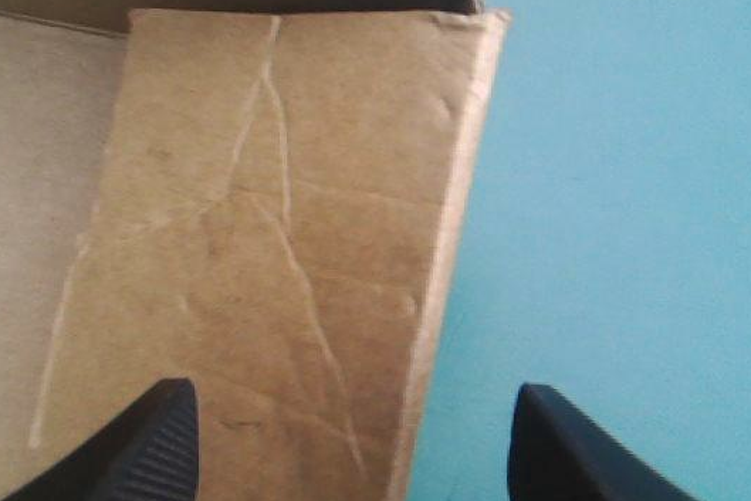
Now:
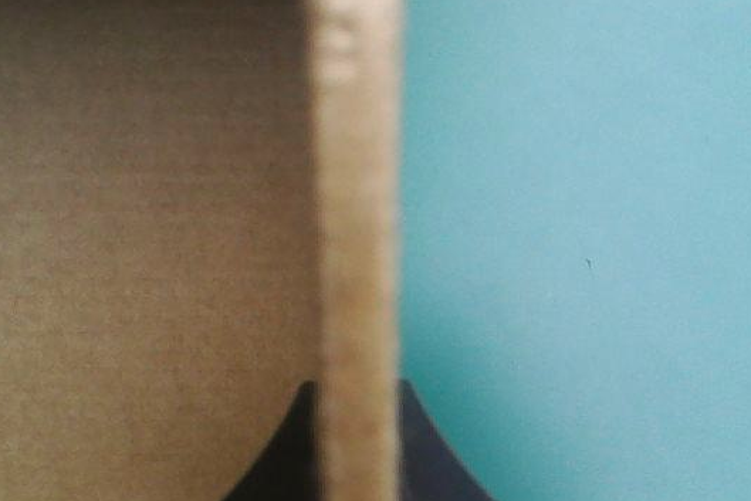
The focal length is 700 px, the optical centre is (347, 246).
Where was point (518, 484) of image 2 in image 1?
[486, 305]
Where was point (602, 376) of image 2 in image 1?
[620, 156]
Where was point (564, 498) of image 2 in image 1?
[547, 323]
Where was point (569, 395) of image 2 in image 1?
[571, 182]
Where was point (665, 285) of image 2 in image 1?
[726, 23]
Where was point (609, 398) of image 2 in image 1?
[626, 187]
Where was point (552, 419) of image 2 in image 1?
[543, 216]
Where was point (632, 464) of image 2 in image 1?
[644, 278]
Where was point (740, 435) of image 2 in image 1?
out of view
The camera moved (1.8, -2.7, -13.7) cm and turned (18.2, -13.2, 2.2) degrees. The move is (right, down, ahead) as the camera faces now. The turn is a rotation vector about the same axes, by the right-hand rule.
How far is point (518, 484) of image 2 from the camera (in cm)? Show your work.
In image 1: (486, 305)
Lens distortion: small
Corrected for the turn = (486, 305) rotated by (-18.2, 13.2, -2.2) degrees = (694, 550)
Parallax in x = 694 - 518 = 176 px
Pixels from centre = 694 - 347 = 347 px
Depth = (focal length * move right - pixels from centre * move ahead) / parallax = (700 * 1.8 - 347 * (-13.7)) / 176 = (1260 - (-4753.9)) / 176 = 6013.9 / 176 = 34.2 cm
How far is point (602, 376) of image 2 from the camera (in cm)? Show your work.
In image 1: (620, 156)
Lens distortion: small
Corrected for the turn = (620, 156) rotated by (-18.2, 13.2, -2.2) degrees = (833, 369)
Parallax in x = 833 - 602 = 231 px
Pixels from centre = 833 - 347 = 486 px
Depth = (focal length * move right - pixels from centre * move ahead) / parallax = (700 * 1.8 - 486 * (-13.7)) / 231 = (1260 - (-6658.2)) / 231 = 7918.2 / 231 = 34.3 cm
